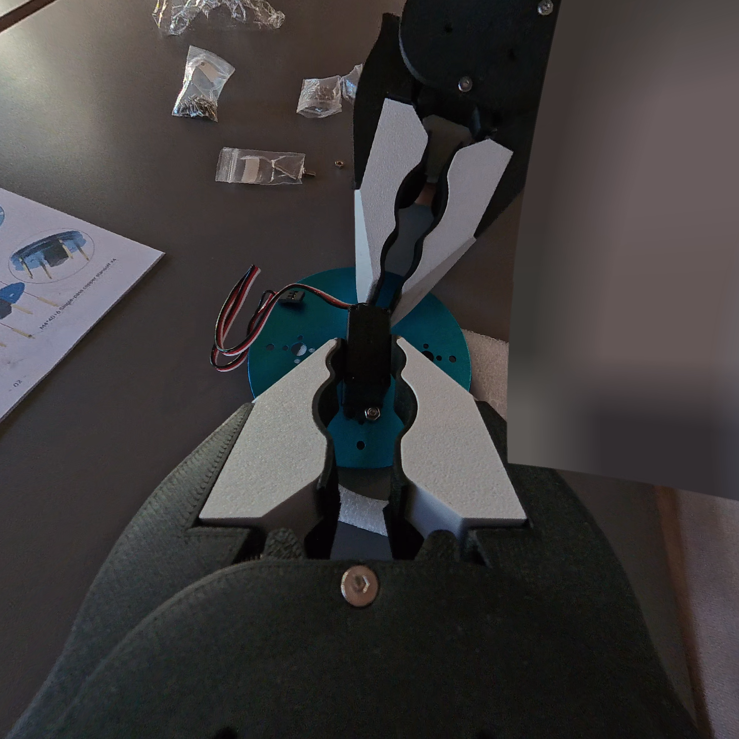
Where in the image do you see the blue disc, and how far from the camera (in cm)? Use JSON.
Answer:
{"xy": [280, 360], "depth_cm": 16.3}

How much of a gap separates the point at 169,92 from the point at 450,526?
0.408m

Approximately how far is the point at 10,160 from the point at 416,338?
32.4 cm

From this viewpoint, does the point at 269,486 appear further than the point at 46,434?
No

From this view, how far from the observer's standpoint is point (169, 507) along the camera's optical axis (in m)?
0.066

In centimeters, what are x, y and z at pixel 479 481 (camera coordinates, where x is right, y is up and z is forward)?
(2.5, -2.6, 7.1)

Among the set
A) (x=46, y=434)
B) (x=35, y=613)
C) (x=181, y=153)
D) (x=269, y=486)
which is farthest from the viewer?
(x=181, y=153)

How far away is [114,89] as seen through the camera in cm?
27.5

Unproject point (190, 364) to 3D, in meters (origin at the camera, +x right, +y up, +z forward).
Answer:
(-0.100, 0.003, 0.173)

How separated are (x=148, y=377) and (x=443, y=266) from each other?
0.551 feet

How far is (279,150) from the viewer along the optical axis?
259 millimetres

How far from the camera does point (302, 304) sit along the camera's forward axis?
0.179m

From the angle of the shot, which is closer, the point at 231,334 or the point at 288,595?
the point at 288,595

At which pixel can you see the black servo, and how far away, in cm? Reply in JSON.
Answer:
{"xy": [366, 360], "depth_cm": 13.4}

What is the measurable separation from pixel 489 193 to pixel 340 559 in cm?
18.4

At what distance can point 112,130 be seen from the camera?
0.823 ft

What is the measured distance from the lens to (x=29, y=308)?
0.586 feet

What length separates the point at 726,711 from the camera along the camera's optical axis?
126mm

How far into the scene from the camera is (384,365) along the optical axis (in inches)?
5.26
